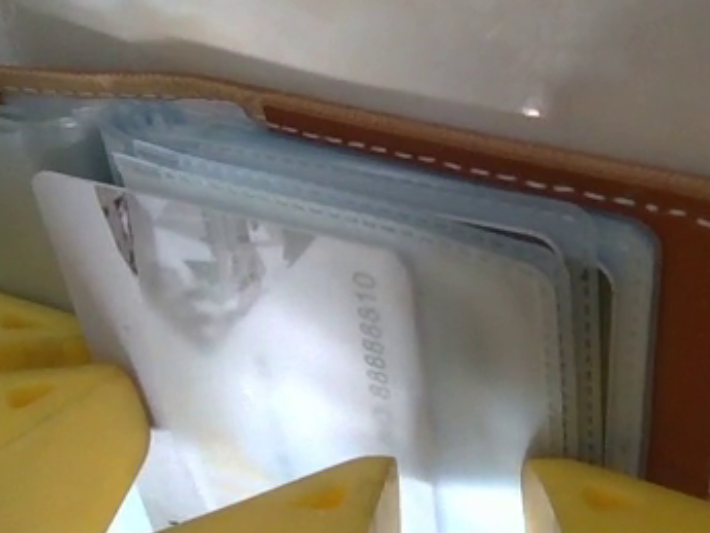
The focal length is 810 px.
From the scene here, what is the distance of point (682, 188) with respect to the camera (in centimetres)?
6.8

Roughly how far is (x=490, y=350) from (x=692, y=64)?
0.116 feet

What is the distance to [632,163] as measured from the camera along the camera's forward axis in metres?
0.072

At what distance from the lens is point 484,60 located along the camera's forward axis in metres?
0.075

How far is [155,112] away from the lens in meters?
0.100

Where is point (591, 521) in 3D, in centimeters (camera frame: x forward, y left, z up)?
(7.4, -2.2, -2.3)

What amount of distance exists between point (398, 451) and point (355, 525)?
0.088 feet

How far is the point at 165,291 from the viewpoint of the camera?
0.344ft

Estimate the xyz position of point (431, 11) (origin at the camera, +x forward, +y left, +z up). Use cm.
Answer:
(7.6, -0.7, 2.4)

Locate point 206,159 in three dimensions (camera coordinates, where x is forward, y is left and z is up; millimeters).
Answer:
(91, 16, 12)

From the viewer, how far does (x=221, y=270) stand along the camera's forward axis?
98 millimetres

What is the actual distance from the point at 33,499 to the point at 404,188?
0.059m

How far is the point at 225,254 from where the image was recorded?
0.315 ft

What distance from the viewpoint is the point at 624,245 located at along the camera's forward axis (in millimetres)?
70

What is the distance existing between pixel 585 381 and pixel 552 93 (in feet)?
0.095

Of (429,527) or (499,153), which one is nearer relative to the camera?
(499,153)

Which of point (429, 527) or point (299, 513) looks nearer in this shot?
point (299, 513)

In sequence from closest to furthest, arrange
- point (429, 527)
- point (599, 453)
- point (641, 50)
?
point (641, 50), point (599, 453), point (429, 527)

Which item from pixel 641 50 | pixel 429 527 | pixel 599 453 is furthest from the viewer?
pixel 429 527

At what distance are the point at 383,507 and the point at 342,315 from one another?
0.069 feet

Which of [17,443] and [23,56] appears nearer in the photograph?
[17,443]

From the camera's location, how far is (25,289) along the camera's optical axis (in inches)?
4.93

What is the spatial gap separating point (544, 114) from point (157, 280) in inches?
2.13
